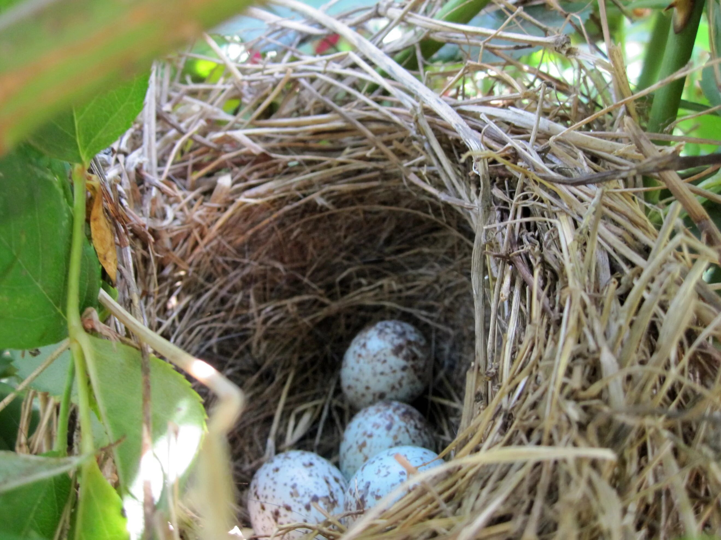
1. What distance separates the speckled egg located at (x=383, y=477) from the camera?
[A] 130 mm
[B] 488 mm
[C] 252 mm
[A] 130 mm
